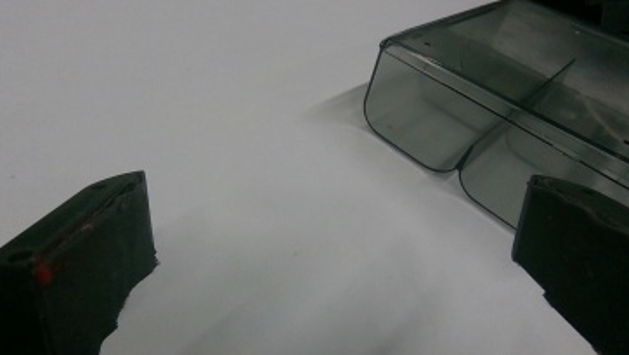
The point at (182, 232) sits 14 cm from the camera.
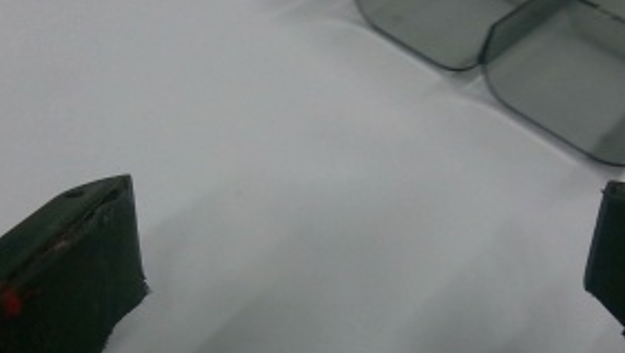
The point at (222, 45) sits 19 cm from the camera.
